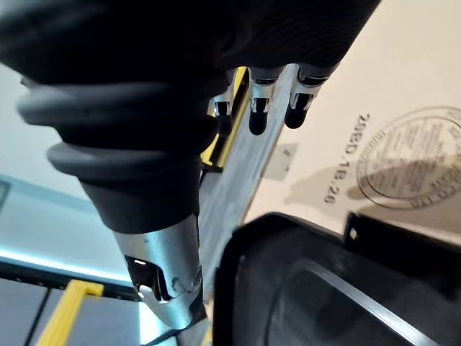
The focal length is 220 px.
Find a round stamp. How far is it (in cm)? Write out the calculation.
Position in the image: (403, 154)
Edges: (408, 113), (408, 209)
Apparent size = 209 - 113 = 96 px
True size ≈ 5.9 cm
Depth = focal length × true size / apparent size = 220 × 5.9 / 96 = 13.5 cm
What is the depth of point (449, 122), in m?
0.112
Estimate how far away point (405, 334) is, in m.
0.103
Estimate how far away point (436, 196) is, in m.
0.110
